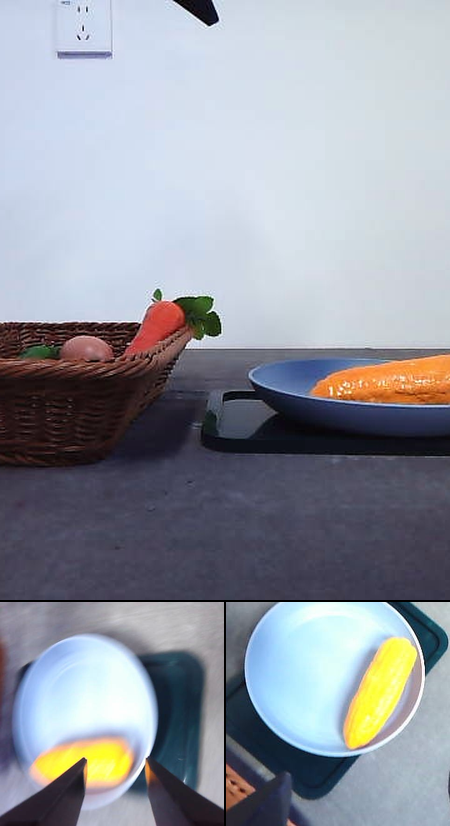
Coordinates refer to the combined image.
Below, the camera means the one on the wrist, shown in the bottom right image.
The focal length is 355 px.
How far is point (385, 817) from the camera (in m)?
0.40
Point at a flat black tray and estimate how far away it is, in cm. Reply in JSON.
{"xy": [429, 636], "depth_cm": 46.5}
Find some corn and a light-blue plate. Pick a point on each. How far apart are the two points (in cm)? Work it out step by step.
Corn: at (381, 690), depth ≈ 39.4 cm
Light-blue plate: at (303, 663), depth ≈ 42.8 cm
Difference in the image plane ≈ 9.9 cm
Depth difference = 42.8 - 39.4 = 3.4 cm
Distance = sqrt(difference in the image plane^2 + depth difference^2) = sqrt(9.9^2 + 3.4^2) = 10.5 cm
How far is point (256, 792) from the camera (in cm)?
10.4
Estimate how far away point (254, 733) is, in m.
0.40
